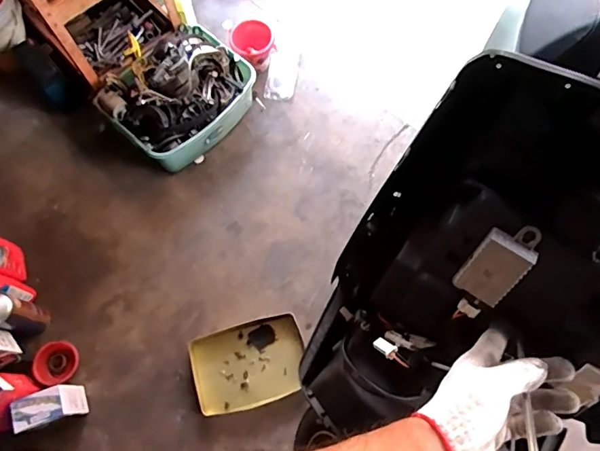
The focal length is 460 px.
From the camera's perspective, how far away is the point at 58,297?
4.892 ft

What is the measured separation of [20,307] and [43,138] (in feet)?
2.258

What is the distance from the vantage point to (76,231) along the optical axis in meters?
1.557

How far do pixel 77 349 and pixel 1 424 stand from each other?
255mm

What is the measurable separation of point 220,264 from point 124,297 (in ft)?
1.265

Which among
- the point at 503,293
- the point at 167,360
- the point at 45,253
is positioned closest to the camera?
the point at 503,293

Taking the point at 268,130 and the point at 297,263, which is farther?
the point at 268,130

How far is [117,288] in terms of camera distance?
153.8 cm

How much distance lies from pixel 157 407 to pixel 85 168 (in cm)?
88.0

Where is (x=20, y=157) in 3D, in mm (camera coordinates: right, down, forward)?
(-1018, -248, 1677)

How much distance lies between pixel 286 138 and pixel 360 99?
12.60 inches

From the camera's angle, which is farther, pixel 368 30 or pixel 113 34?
pixel 368 30

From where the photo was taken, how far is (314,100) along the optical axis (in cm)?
170.9

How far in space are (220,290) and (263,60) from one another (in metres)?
0.828

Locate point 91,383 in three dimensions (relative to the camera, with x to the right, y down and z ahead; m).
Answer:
(-0.617, 0.468, 1.367)

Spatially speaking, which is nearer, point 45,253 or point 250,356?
point 250,356

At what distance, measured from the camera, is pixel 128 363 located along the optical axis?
4.503 ft

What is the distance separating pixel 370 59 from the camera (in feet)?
6.237

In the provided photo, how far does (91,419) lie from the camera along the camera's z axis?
130.7 cm

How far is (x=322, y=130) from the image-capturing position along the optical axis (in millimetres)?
1673

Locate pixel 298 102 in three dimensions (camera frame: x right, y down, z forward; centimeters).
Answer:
(-0.4, -45.4, 171.0)

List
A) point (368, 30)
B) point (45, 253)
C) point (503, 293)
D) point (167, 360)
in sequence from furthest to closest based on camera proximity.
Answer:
point (368, 30), point (45, 253), point (167, 360), point (503, 293)

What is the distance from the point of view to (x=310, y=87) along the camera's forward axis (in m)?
1.731
